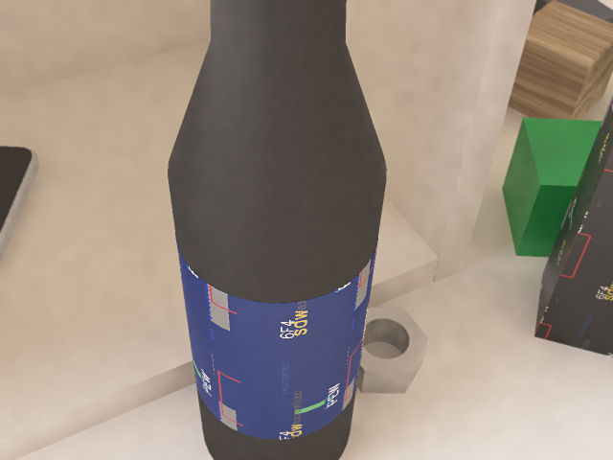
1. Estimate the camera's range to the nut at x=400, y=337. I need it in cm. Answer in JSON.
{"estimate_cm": 33.0}
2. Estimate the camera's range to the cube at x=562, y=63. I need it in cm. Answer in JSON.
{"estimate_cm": 41.7}
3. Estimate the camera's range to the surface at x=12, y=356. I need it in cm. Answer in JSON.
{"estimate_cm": 30.8}
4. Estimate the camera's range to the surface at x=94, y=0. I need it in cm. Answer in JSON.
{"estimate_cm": 41.4}
